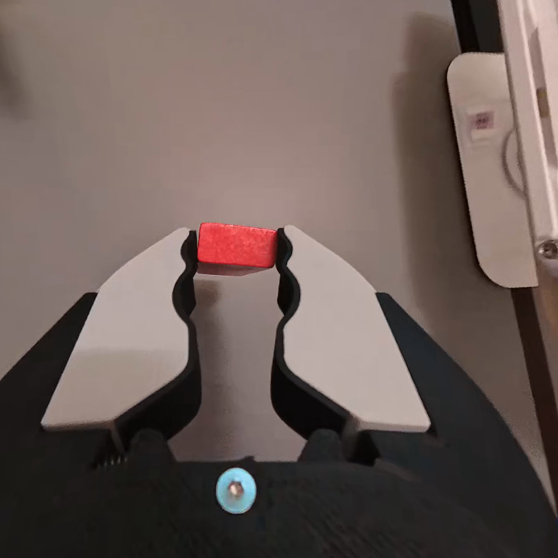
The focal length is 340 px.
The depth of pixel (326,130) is 30.2 centimeters.
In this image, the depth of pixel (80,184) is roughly 24.4 centimeters.
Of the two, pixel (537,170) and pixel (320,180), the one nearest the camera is pixel (537,170).
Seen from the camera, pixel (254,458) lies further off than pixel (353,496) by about 21.1 centimeters.
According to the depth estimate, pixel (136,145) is 25.7 centimeters from the camera.
